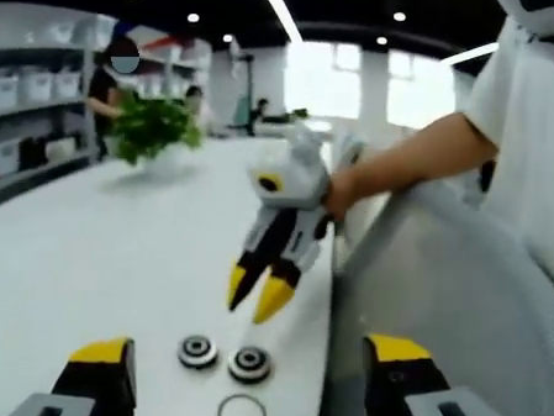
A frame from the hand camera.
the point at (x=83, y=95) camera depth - 1.77 m.
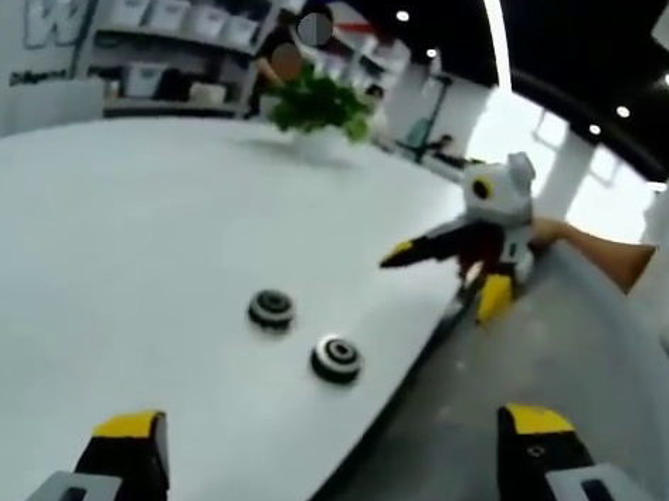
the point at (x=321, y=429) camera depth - 0.19 m.
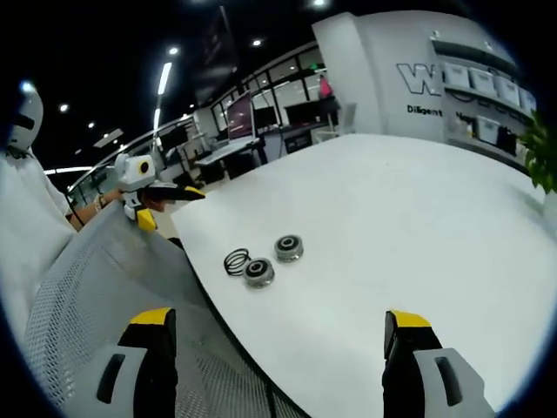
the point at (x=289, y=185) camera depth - 0.47 m.
